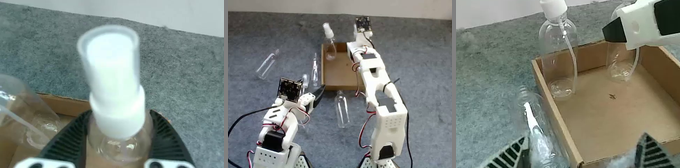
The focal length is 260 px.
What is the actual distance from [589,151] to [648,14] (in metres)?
0.142

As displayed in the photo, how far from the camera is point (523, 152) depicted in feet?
0.392

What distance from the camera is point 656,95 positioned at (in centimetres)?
32.2

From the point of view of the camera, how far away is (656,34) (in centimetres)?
19.7

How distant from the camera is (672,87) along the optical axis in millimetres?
317

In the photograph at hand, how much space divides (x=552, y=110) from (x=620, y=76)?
12.6 centimetres

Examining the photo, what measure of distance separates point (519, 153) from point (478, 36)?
34.9 centimetres

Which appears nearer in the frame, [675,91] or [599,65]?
[675,91]

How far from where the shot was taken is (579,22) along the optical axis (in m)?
0.440

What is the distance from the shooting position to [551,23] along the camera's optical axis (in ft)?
0.857

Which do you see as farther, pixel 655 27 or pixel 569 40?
pixel 569 40

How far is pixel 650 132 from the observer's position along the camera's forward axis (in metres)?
0.284

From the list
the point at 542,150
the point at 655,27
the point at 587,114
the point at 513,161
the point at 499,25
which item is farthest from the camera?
the point at 499,25

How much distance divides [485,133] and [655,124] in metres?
0.189

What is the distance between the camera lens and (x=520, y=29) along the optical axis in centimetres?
43.3

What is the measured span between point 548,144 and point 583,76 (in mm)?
114

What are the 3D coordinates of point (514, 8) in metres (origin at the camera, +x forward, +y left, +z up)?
(0.446, 0.091, 0.128)

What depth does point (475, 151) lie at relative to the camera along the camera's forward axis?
266mm

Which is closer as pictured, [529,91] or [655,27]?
[655,27]

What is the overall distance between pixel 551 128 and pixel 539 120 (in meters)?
0.017

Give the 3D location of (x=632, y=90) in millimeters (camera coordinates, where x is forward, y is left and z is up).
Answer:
(329, -79, -9)

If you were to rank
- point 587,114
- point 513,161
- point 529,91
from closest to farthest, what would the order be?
1. point 513,161
2. point 587,114
3. point 529,91

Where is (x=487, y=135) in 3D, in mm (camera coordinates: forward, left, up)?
(281, 90, -58)
